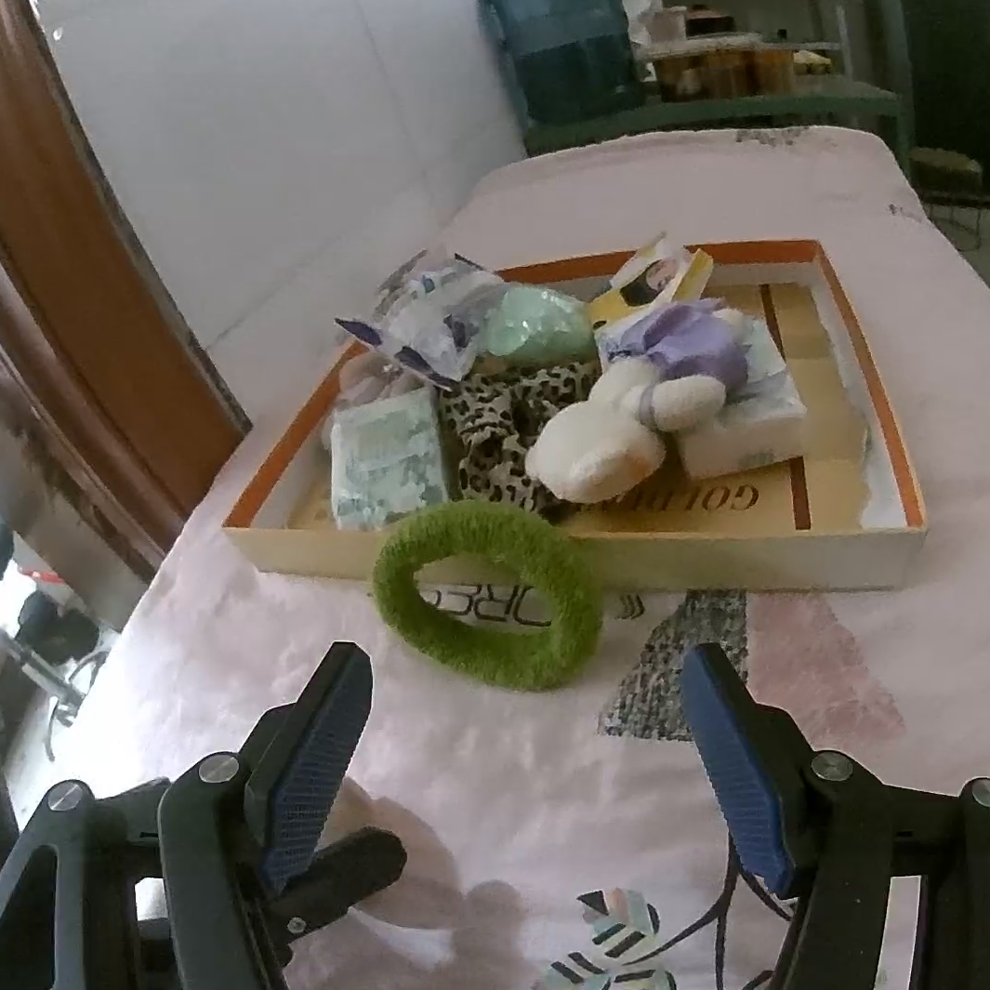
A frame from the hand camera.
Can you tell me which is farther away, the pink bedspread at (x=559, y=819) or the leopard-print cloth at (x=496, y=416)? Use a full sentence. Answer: Of the two, the pink bedspread at (x=559, y=819) and the leopard-print cloth at (x=496, y=416), the farther is the leopard-print cloth.
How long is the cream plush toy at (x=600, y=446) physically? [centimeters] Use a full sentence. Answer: Lengthwise, the cream plush toy at (x=600, y=446) comes in at around 6.2 centimeters.
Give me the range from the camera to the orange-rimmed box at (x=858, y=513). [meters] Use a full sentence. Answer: The orange-rimmed box at (x=858, y=513) is at a depth of 0.197 meters.
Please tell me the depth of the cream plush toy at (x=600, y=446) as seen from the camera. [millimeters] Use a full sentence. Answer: The distance between the lens and the cream plush toy at (x=600, y=446) is 195 millimeters.
